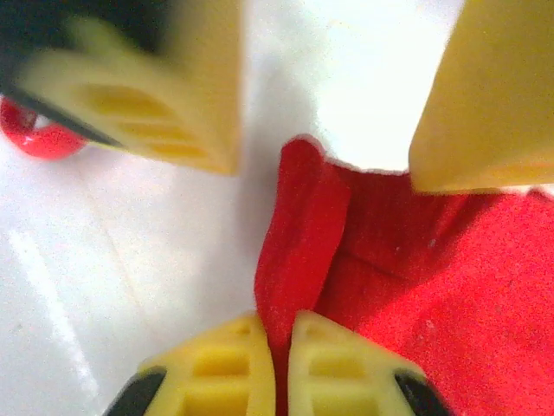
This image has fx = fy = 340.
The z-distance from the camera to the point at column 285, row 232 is 3 inches.
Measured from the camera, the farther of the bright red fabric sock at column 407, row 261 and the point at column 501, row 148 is the bright red fabric sock at column 407, row 261.
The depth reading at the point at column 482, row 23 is 3 inches.
